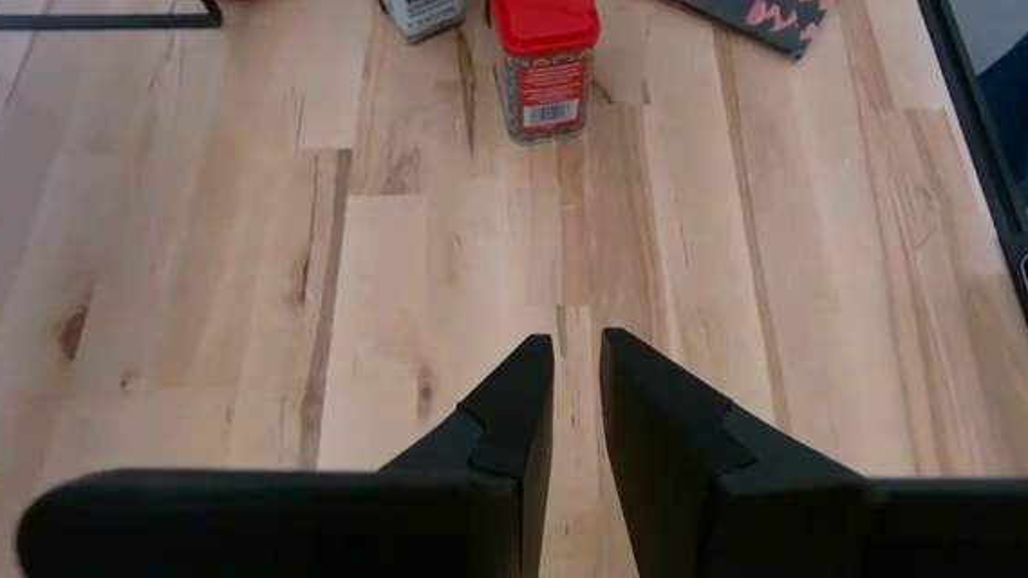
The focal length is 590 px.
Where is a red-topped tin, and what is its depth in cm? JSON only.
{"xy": [546, 18], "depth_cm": 27.5}
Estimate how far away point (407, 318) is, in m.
0.30
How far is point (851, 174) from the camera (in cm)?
33.6
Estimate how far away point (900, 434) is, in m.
0.28
